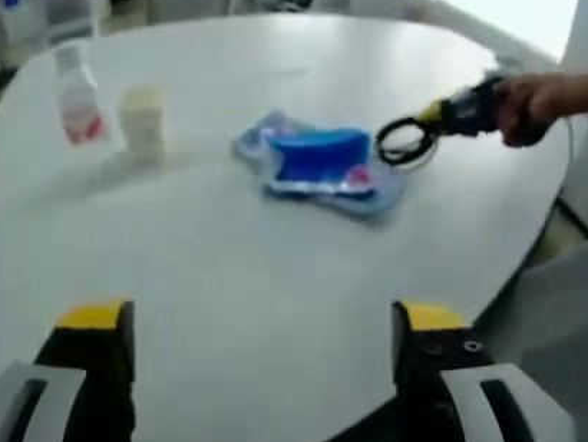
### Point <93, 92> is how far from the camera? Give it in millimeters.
Close to 253 mm.

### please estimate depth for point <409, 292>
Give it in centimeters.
The camera is 29.0 cm from point <409, 292>.

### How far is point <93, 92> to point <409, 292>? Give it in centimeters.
39.2 cm

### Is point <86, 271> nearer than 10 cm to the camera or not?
No.

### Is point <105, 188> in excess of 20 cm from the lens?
Yes.

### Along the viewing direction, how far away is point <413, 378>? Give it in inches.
Somewhere near 3.2 in.

